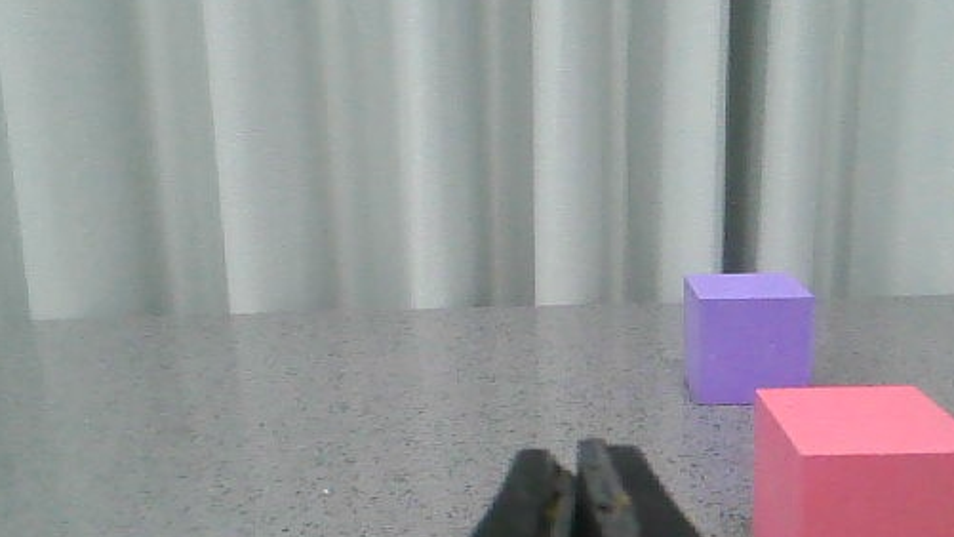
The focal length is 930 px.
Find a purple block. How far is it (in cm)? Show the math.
Location: (747, 338)
Opposite edges: (684, 338), (814, 338)
Apparent span = 814 − 684 = 130 px
True span ≈ 6.9 cm
Depth = focal length × true span ÷ apparent span = 930 × 6.9 ÷ 130 = 49.4 cm
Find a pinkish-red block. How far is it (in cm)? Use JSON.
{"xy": [871, 499], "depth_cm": 29.5}
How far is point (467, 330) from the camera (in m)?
0.655
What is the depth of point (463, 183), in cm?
70.7
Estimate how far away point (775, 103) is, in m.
0.705
